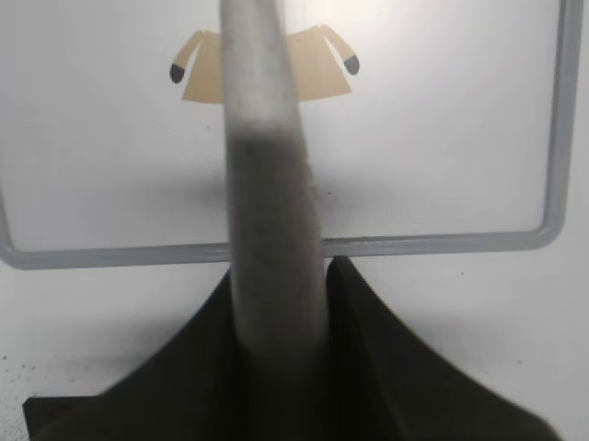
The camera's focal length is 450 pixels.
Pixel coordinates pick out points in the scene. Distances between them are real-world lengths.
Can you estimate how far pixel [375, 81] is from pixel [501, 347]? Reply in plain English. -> Close to 4.9 in.
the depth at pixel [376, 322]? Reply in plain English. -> Approximately 3.4 in.
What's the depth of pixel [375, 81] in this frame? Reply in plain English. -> I'd say 6.4 in.
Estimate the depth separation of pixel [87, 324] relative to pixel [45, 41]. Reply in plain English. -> 1.3 in farther.
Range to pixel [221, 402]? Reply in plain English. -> That's 2.7 in.
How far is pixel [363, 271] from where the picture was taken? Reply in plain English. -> 7.4 in.
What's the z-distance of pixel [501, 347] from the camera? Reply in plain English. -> Somewhere near 7.6 in.
